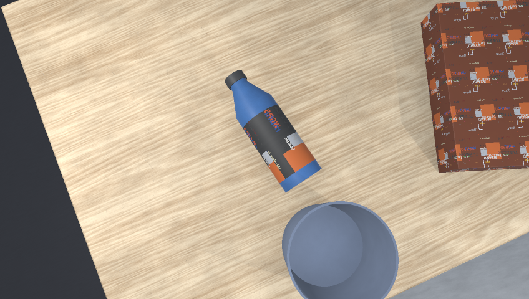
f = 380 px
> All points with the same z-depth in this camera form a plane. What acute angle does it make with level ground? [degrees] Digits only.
9
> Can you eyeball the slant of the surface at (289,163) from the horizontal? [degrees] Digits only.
12
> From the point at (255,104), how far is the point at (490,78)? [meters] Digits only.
0.319
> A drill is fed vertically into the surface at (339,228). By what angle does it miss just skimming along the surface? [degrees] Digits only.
90
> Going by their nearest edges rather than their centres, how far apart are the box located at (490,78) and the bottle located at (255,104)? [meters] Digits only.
0.174
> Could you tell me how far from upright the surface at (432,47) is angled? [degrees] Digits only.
0
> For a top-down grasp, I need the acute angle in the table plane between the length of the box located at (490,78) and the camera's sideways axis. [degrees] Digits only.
87
